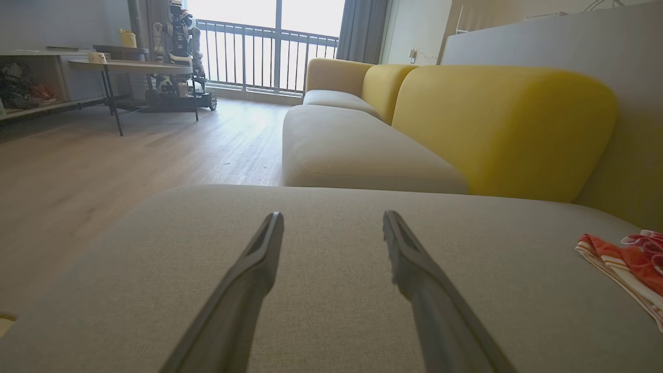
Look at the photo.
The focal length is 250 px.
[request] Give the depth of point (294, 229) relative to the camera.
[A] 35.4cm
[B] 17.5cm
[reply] A
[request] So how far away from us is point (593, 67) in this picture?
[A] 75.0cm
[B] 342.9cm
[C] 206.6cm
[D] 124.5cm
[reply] A
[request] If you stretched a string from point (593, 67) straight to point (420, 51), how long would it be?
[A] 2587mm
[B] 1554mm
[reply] B
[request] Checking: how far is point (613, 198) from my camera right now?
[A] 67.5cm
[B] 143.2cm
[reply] A
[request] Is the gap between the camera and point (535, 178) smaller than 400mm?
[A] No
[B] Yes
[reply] A
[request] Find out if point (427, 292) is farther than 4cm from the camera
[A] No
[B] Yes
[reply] B
